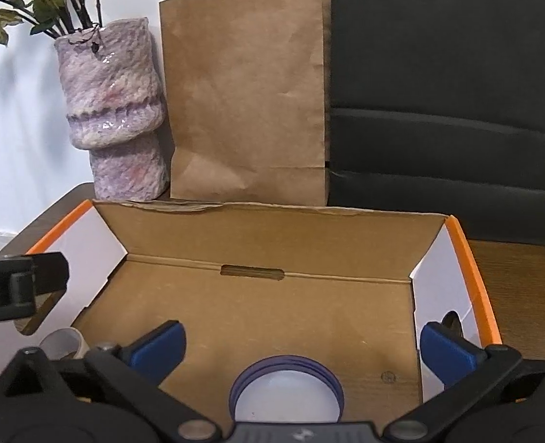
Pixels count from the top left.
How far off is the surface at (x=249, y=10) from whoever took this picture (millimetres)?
341 millimetres

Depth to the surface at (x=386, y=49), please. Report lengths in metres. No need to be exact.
0.28 metres

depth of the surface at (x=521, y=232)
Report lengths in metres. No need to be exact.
0.32 metres

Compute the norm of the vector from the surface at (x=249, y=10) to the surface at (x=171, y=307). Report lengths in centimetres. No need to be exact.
31 centimetres

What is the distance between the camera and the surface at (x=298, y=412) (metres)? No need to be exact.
0.19 metres

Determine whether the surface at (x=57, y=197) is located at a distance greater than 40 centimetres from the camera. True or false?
True

